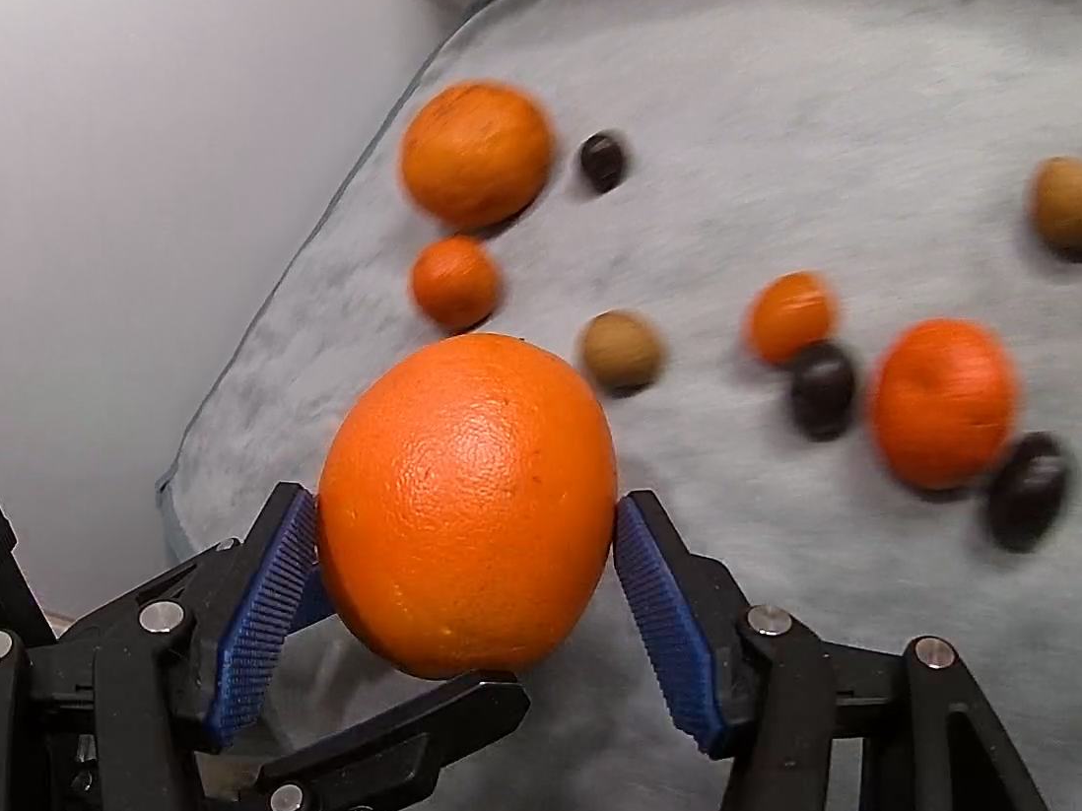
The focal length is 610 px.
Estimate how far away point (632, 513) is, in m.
0.105
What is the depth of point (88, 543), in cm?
35.0
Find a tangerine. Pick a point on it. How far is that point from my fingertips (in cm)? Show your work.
Where the fingertips would meet: at (463, 511), depth ≈ 12.9 cm
Tangerine: at (467, 485), depth ≈ 10.3 cm
Forward = object depth - fingertip depth = 10.3 - 12.9 = -2.6 cm
Right of the fingertips ≈ 0.0 cm
Down from the fingertips ≈ -1.2 cm
Straight-line distance = sqrt(forward^2 + right^2 + down^2) = sqrt((-2.6)^2 + 0.0^2 + (-1.2)^2) = 2.9 cm
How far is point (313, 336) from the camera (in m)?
0.306
